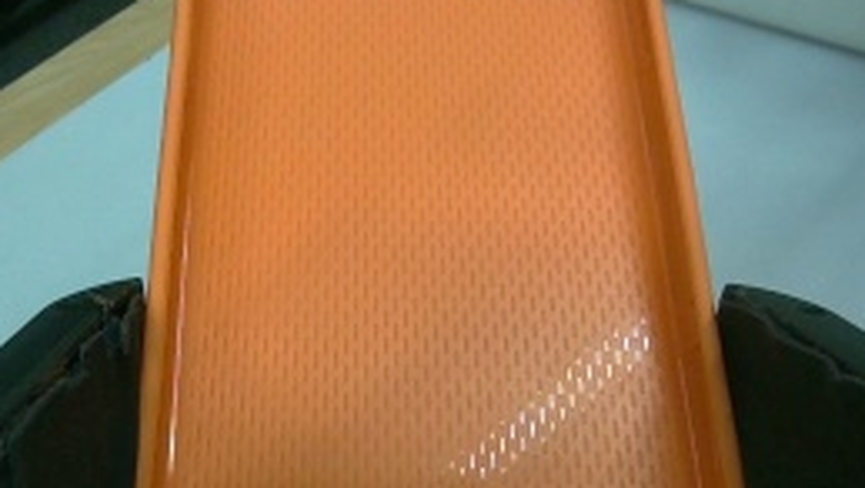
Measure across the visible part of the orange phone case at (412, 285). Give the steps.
Physical span ≈ 7.0 cm
Opposite edges: (151, 285), (706, 285)
Span in the image = 706 - 151 = 555 px
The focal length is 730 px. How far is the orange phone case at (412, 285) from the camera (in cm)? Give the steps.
Depth = focal length · physical span / span in the image = 730 · 7.0 / 555 = 9.2 cm
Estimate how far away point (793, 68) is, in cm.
30.6
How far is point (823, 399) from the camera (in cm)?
7.0
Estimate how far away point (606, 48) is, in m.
0.106
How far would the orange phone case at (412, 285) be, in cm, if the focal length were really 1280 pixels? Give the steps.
Depth = focal length · physical span / span in the image = 1280 · 7.0 / 555 = 16.1 cm
